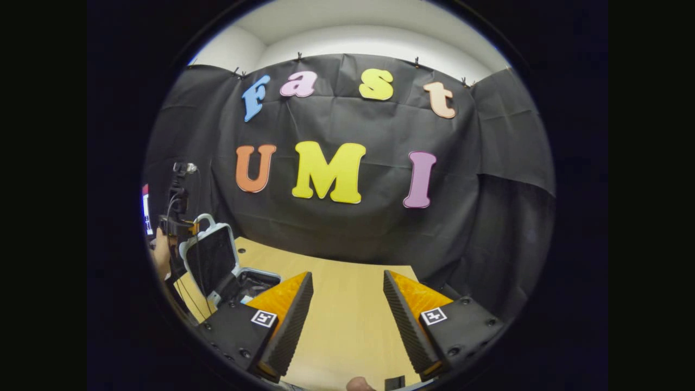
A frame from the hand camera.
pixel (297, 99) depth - 758 millimeters.
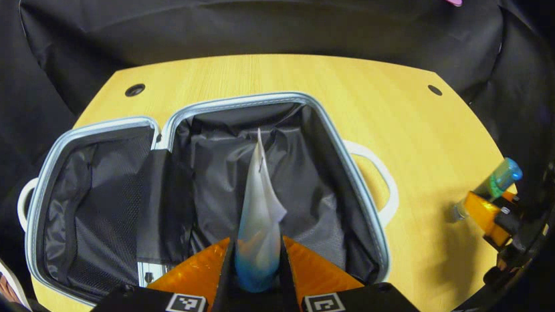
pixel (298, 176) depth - 287 millimeters.
